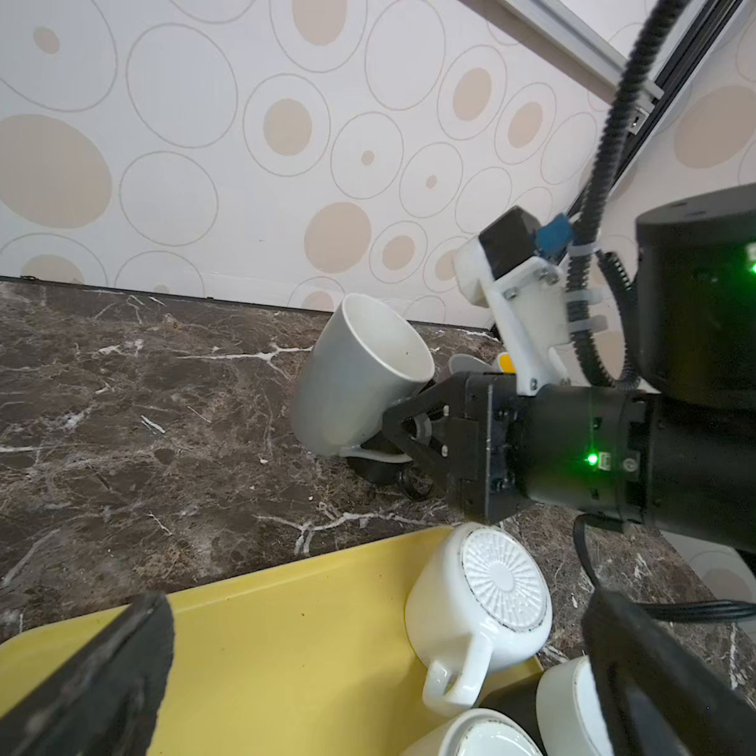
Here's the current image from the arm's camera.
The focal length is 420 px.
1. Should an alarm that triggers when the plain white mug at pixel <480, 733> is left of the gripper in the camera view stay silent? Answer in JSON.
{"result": "yes"}
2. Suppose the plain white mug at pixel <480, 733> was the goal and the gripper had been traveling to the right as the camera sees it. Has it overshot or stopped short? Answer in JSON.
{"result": "stopped short"}
